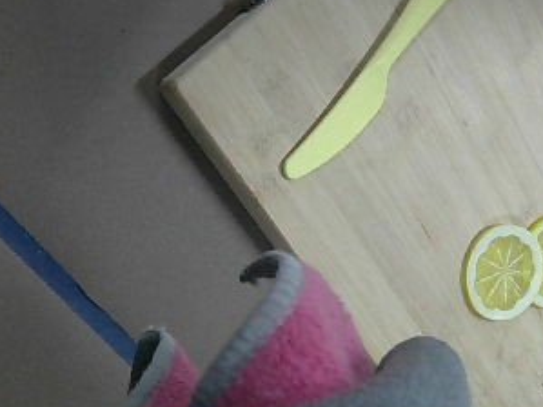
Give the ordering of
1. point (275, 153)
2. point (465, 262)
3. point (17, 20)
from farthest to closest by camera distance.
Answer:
point (465, 262) → point (275, 153) → point (17, 20)

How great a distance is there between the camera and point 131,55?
1.274 feet

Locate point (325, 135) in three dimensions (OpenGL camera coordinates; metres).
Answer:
(0.027, 0.034, -0.426)

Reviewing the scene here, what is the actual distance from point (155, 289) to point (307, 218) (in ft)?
0.275

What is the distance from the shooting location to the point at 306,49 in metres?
0.419

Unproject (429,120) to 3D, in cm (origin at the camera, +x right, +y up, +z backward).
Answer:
(8.7, 4.6, -46.5)

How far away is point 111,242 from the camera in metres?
0.387

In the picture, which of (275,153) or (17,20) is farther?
(275,153)

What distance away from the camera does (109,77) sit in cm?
38.3

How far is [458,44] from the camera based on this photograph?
1.552 feet

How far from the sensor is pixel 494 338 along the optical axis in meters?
0.503

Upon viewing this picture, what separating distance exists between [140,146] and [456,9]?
19.8 cm

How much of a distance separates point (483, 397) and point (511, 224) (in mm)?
106

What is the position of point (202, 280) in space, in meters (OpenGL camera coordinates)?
(-0.033, -0.038, -0.412)

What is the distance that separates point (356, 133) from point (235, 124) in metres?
0.071

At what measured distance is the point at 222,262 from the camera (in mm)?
417

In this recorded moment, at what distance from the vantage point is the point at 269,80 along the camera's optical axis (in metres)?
0.409

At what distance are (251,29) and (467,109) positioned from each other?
0.146 metres

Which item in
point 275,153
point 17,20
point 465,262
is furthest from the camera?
point 465,262

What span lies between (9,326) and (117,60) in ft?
0.408

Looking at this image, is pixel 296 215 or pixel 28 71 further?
pixel 296 215

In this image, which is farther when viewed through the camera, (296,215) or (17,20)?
(296,215)

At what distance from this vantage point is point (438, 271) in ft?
1.558
